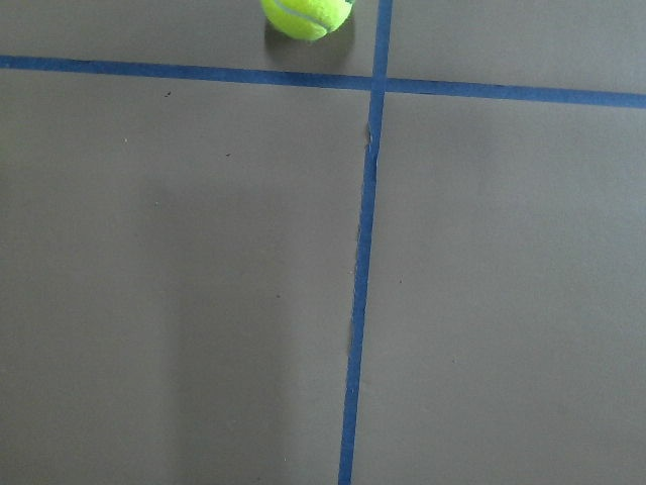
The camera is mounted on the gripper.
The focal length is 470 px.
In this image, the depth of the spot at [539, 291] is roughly 35.2 centimeters.
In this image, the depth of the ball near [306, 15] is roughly 29.9 centimeters.
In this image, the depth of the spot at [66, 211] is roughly 36.6 centimeters.
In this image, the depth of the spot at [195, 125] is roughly 35.8 centimeters.
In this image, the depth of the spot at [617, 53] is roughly 33.9 centimeters.
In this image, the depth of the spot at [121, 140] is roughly 36.1 centimeters.
